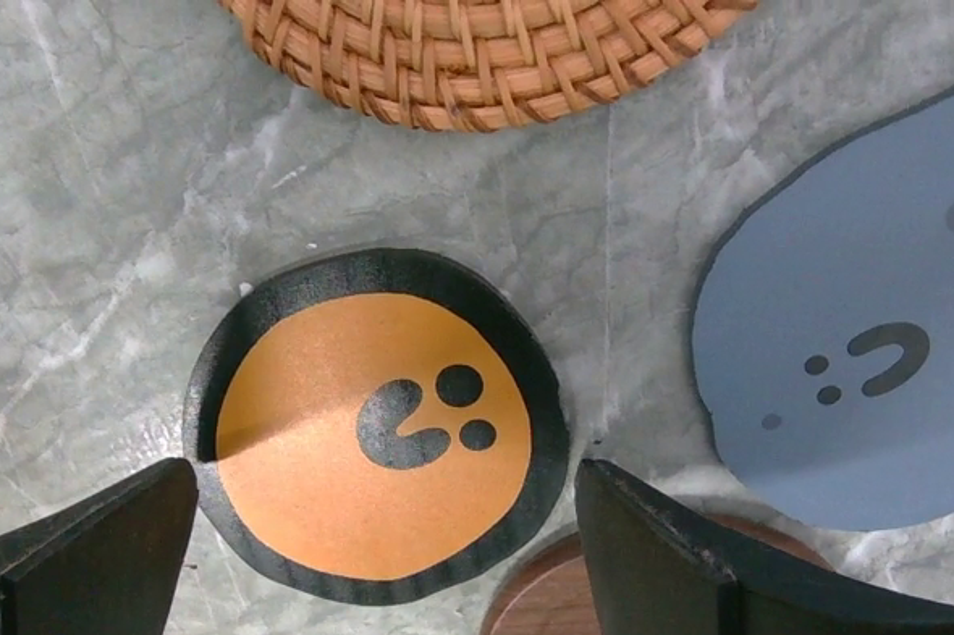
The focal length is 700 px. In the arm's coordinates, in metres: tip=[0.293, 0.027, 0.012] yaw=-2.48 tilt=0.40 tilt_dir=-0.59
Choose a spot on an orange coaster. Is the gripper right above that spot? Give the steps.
Orange coaster: at (333, 437)
Where the gripper would land: (387, 459)
Error right in the image: about -0.011 m
Error up in the image: about 0.005 m
Image right, in the arm's axes = (cos(yaw), sin(yaw)) = (cos(-2.48), sin(-2.48)) = (-0.789, -0.614)
Image up, in the arm's axes = (-sin(yaw), cos(yaw)) = (0.614, -0.789)
Move = error right * image right + error up * image up = -0.011 * (-0.789, -0.614) + 0.005 * (0.614, -0.789) = (0.012, 0.003) m
New position = tip + move = (0.293, 0.027) + (0.012, 0.003) = (0.305, 0.030) m
Length of the move = sqrt(0.012^2 + 0.003^2) = 0.012 m
Lined up (within 0.02 m)? 0.012 < 0.02, so yes
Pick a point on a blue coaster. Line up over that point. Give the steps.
Blue coaster: at (907, 323)
Where the gripper would land: (387, 459)
Error right in the image: about 0.097 m
Error up in the image: about 0.036 m
Image right, in the arm's axes = (cos(yaw), sin(yaw)) = (cos(-2.48), sin(-2.48)) = (-0.789, -0.614)
Image up, in the arm's axes = (-sin(yaw), cos(yaw)) = (0.614, -0.789)
Move = error right * image right + error up * image up = 0.097 * (-0.789, -0.614) + 0.036 * (0.614, -0.789) = (-0.054, -0.088) m
New position = tip + move = (0.293, 0.027) + (-0.054, -0.088) = (0.239, -0.061) m
Length of the move = sqrt((-0.054)^2 + (-0.088)^2) = 0.103 m
Already lined up (within 0.02 m)? 0.103 >= 0.02, so no
